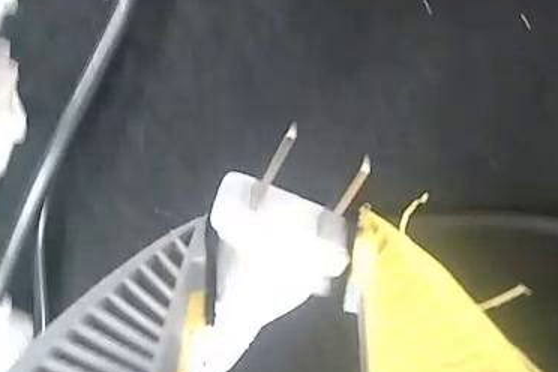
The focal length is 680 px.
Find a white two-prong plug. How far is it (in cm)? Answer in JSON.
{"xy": [282, 243], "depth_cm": 12.7}
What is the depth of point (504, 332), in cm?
21.8
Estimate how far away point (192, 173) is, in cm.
20.3
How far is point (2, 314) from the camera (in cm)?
20.4
